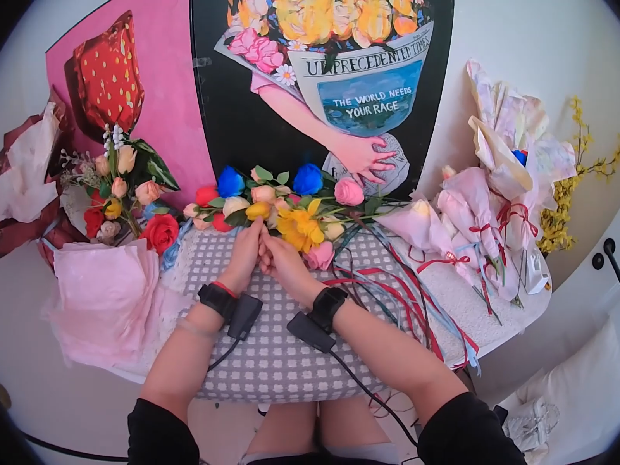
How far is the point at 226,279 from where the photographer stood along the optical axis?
34.5 centimetres

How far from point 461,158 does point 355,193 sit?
321 millimetres

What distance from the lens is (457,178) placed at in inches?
16.87

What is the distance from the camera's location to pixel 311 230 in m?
0.382

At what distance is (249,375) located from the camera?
289 mm

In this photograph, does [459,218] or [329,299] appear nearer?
[329,299]

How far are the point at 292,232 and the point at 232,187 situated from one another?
152 mm

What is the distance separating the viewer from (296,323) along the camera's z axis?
32.3 cm

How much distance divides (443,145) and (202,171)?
21.31 inches

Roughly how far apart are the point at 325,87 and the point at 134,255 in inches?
17.74

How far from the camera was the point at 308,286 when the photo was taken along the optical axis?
13.12 inches

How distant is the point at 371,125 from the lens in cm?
41.5

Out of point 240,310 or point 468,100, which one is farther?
point 468,100

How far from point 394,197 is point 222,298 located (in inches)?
17.15

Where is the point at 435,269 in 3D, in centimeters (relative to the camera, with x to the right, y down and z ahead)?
(24.8, 7.5, 42.2)

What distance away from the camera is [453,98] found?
37.0 centimetres

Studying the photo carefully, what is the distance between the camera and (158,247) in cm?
41.4

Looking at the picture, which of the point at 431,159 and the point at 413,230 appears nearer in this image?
the point at 413,230

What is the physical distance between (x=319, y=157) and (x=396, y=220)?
0.201 m

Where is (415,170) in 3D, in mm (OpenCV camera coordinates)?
(244, -144, 501)

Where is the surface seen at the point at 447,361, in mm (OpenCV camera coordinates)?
(220, 212, 297)
